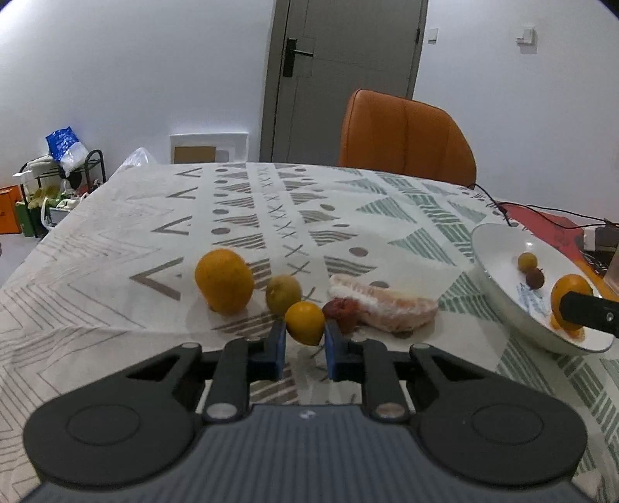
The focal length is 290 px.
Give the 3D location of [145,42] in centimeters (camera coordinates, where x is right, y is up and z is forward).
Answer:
(-86.7, 116.0, 102.7)

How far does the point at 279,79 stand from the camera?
1.32m

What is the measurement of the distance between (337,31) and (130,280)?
163.2 cm

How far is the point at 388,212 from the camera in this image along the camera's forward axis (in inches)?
13.67

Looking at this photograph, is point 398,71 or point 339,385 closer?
point 339,385

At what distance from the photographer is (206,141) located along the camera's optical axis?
1419 millimetres

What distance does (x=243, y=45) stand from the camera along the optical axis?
1.17 m

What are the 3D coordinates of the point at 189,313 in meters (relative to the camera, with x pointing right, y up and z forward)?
(-0.079, -0.037, 0.181)

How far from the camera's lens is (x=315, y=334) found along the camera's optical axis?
14.0 cm

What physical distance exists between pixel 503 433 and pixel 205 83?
1.66 metres

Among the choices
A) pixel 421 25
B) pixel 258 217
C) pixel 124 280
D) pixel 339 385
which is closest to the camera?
pixel 339 385

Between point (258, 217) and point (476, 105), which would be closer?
point (258, 217)

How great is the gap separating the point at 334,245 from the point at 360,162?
44.7 cm

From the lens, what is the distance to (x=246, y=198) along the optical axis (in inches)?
13.11

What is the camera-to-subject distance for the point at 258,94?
4.442 feet

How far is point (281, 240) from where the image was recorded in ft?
0.84

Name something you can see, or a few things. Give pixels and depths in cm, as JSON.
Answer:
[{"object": "small yellow-orange fruit", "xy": [305, 323], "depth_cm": 13.9}, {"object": "orange chair", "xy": [406, 139], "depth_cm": 73.6}, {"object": "green-yellow fruit", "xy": [283, 293], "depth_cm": 18.5}, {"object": "small red fruit", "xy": [342, 312], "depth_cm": 17.8}]

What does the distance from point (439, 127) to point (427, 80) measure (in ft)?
2.93
